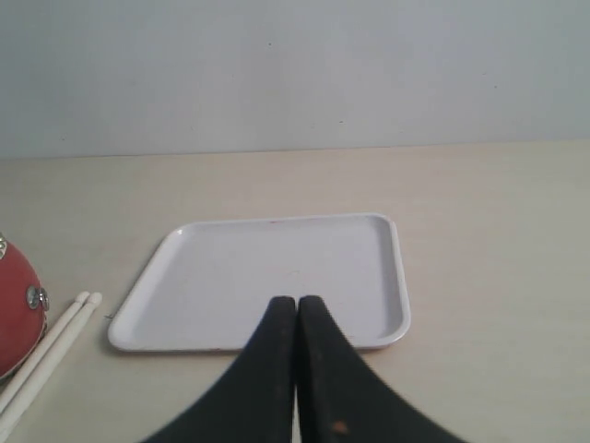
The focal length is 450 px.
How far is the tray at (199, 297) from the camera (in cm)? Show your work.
Real size: about 26.1 cm
Edge pixels: (135, 284), (404, 279)
Size in the image = sqrt((404 - 135)^2 + (284 - 279)^2) = 269 px
Distance from the camera = focal length * real size / size in the image = 450 * 26.1 / 269 = 43.7 cm
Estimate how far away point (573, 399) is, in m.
0.302
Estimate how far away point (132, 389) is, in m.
0.357
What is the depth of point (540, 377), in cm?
31.8
